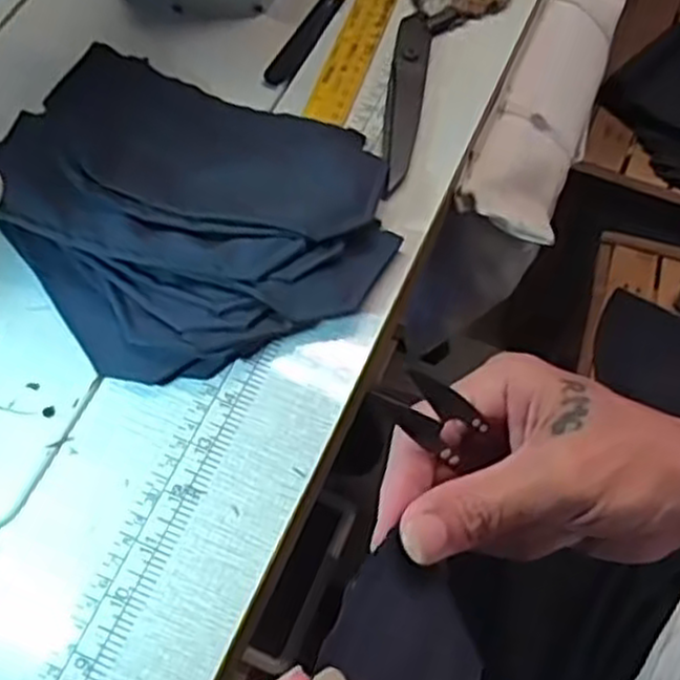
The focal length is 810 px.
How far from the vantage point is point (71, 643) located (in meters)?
0.338

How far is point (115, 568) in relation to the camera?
35.2cm

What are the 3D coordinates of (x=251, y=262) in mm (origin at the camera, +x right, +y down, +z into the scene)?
(-43, -37, 400)

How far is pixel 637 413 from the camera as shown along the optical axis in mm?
296

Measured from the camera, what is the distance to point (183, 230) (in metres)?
0.411

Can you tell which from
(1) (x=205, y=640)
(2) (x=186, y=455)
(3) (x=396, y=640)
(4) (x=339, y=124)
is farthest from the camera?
(4) (x=339, y=124)

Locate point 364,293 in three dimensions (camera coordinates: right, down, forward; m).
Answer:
(0.013, -0.023, 0.417)

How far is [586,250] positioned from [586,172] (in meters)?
0.084

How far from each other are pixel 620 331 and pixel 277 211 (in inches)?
18.56

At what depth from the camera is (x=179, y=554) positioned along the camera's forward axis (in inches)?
14.01

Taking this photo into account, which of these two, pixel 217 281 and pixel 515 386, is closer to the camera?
pixel 515 386

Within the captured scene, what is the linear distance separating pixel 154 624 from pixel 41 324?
0.526 feet

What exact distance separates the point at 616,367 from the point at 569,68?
1.075 ft

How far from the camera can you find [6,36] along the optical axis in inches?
19.35

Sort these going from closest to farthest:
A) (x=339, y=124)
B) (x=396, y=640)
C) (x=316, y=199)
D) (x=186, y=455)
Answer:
(x=396, y=640) → (x=186, y=455) → (x=316, y=199) → (x=339, y=124)

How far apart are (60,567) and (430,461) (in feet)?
0.574

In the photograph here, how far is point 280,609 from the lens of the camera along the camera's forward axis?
103.9 cm

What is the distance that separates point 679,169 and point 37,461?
741mm

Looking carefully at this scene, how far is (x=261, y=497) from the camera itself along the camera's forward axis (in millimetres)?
368

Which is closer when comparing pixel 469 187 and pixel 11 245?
pixel 11 245

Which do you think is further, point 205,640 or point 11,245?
point 11,245

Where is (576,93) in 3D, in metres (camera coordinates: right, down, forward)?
(0.156, -0.161, 0.532)

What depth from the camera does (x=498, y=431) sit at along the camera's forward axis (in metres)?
0.296
